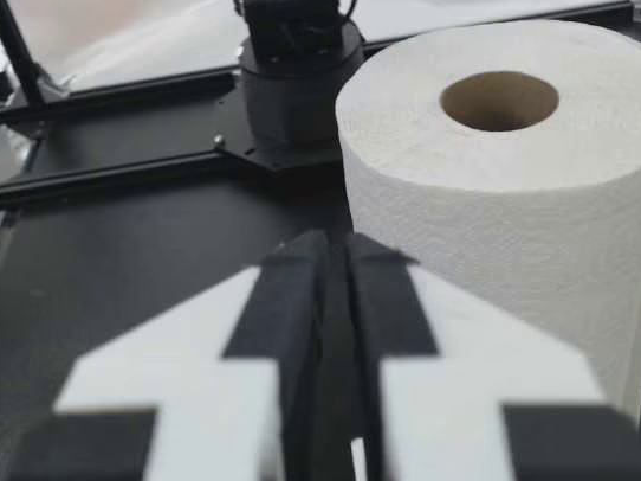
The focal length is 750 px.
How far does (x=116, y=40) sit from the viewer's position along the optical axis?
1147 millimetres

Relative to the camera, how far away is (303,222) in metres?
0.783

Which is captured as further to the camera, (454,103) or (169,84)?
(169,84)

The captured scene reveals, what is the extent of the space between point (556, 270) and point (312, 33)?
585mm

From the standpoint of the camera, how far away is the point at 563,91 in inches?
12.68

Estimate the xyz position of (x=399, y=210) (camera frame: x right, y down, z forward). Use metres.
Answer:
(0.031, -0.012, 0.300)

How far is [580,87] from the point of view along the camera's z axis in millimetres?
324

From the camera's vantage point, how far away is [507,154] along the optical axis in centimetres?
29.1

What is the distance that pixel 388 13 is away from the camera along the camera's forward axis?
1176mm

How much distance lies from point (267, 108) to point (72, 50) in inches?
16.16

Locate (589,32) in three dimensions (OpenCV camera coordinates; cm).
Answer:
(12.9, -10.0, 36.2)

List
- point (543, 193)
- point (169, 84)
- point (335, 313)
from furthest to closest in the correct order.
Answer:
point (169, 84), point (335, 313), point (543, 193)

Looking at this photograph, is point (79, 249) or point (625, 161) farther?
point (79, 249)

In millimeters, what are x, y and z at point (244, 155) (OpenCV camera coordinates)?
(-85, -95, 846)

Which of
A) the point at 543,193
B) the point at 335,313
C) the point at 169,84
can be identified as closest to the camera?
the point at 543,193

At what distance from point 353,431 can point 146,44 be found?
2.658 ft

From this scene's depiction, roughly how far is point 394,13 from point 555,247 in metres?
0.956

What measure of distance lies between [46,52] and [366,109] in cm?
84.2

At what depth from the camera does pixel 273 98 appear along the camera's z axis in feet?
2.703

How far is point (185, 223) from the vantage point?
807mm

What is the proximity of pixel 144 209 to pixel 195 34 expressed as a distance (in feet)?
1.474

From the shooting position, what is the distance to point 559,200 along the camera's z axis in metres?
0.272

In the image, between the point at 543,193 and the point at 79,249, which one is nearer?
the point at 543,193
